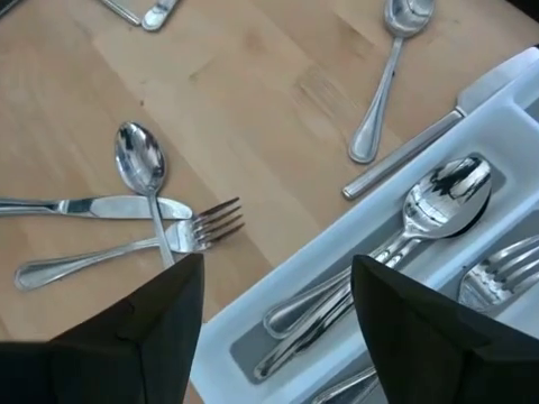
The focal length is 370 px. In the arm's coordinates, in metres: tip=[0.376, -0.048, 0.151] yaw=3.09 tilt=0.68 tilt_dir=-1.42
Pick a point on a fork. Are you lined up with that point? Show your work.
Fork: pixel (194, 233)
Where the gripper would land, going straight down: (295, 296)
Error right in the picture ≈ -0.074 m
Error up in the picture ≈ 0.046 m
Picture right, in the arm's axes = (cos(yaw), sin(yaw)) = (cos(3.09), sin(3.09)) = (-0.999, 0.052)
Picture up, in the arm's axes = (-sin(yaw), cos(yaw)) = (-0.052, -0.999)
Move = error right · picture right + error up · picture up = -0.074 · (-0.999, 0.052) + 0.046 · (-0.052, -0.999) = (0.072, -0.050) m
Target = tip + move = (0.376, -0.048) + (0.072, -0.050) = (0.448, -0.098) m
Distance to move = √(0.072² + (-0.050)²) = 0.088 m
Lined up (within 0.02 m)? 0.088 ≥ 0.02, so no
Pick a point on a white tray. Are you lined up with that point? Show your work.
White tray: pixel (531, 130)
Where the gripper would land, going straight down: (295, 296)
Error right in the picture ≈ 0.154 m
Error up in the picture ≈ 0.099 m
Picture right, in the arm's axes = (cos(yaw), sin(yaw)) = (cos(3.09), sin(3.09)) = (-0.999, 0.052)
Picture up, in the arm's axes = (-sin(yaw), cos(yaw)) = (-0.052, -0.999)
Move = error right · picture right + error up · picture up = 0.154 · (-0.999, 0.052) + 0.099 · (-0.052, -0.999) = (-0.159, -0.091) m
Target = tip + move = (0.376, -0.048) + (-0.159, -0.091) = (0.217, -0.139) m
Distance to move = √((-0.159)² + (-0.091)²) = 0.183 m
Lined up (within 0.02 m)? 0.183 ≥ 0.02, so no
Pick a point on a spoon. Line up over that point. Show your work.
Spoon: pixel (404, 20)
Where the gripper would land, going straight down: (295, 296)
Error right in the picture ≈ 0.099 m
Error up in the picture ≈ 0.221 m
Picture right, in the arm's axes = (cos(yaw), sin(yaw)) = (cos(3.09), sin(3.09)) = (-0.999, 0.052)
Picture up, in the arm's axes = (-sin(yaw), cos(yaw)) = (-0.052, -0.999)
Move = error right · picture right + error up · picture up = 0.099 · (-0.999, 0.052) + 0.221 · (-0.052, -0.999) = (-0.110, -0.216) m
Target = tip + move = (0.376, -0.048) + (-0.110, -0.216) = (0.266, -0.264) m
Distance to move = √((-0.110)² + (-0.216)²) = 0.242 m
Lined up before the move (within 0.02 m)? 0.242 ≥ 0.02, so no
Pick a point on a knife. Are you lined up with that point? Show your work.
Knife: pixel (480, 91)
Where the gripper would land, going straight down: (295, 296)
Error right in the picture ≈ 0.150 m
Error up in the picture ≈ 0.157 m
Picture right, in the arm's axes = (cos(yaw), sin(yaw)) = (cos(3.09), sin(3.09)) = (-0.999, 0.052)
Picture up, in the arm's axes = (-sin(yaw), cos(yaw)) = (-0.052, -0.999)
Move = error right · picture right + error up · picture up = 0.150 · (-0.999, 0.052) + 0.157 · (-0.052, -0.999) = (-0.158, -0.149) m
Target = tip + move = (0.376, -0.048) + (-0.158, -0.149) = (0.218, -0.197) m
Distance to move = √((-0.158)² + (-0.149)²) = 0.217 m
Lined up (within 0.02 m)? 0.217 ≥ 0.02, so no
